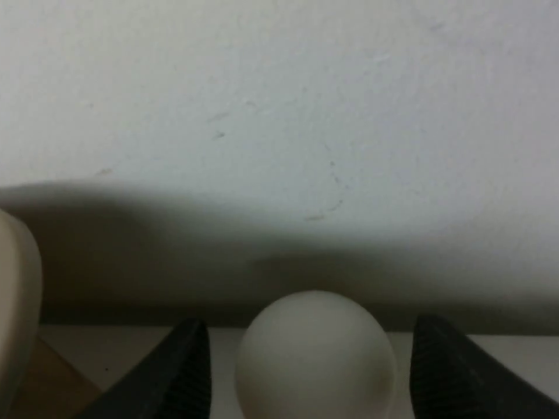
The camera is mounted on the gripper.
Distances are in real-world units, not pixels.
- measured distance pixel column 503, row 137 to pixel column 188, row 334: 3 inches.
- pixel column 374, row 22 or pixel column 428, row 305 nearer camera: Pixel column 374, row 22.
- distance camera to pixel column 188, row 334: 4 inches.
- measured depth of pixel column 503, row 137: 4 inches.
- more distant of pixel column 409, row 257 / pixel column 335, row 141: Pixel column 409, row 257.
- range to pixel column 10, row 75: 4 inches.
- line length pixel column 428, row 305 to pixel column 374, row 22: 4 inches.
